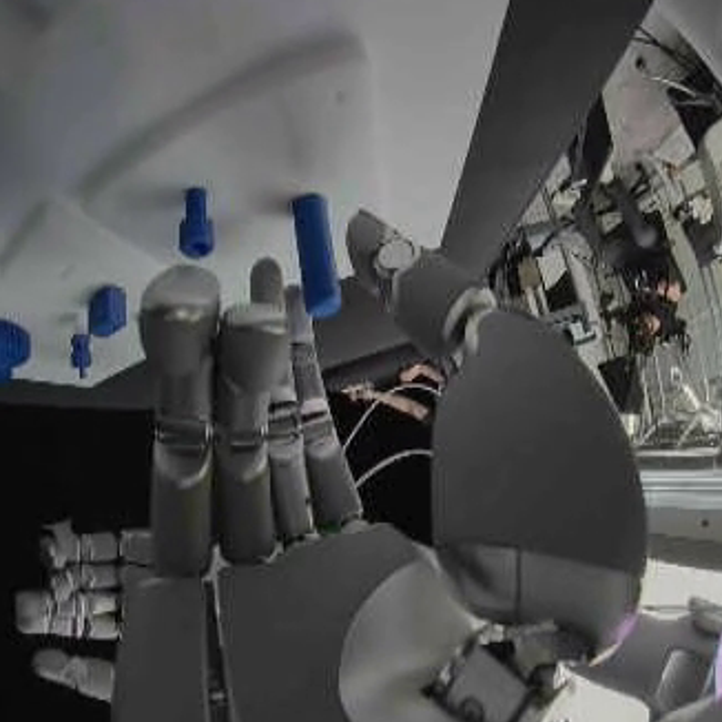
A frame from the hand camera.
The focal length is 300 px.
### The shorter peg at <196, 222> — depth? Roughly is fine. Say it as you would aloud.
Four inches

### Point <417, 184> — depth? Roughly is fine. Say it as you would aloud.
Six inches

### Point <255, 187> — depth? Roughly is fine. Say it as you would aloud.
Five inches

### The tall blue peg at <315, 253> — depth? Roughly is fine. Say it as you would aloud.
Five inches

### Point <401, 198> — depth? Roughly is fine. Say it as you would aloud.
Six inches

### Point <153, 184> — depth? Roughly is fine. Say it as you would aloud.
Four inches

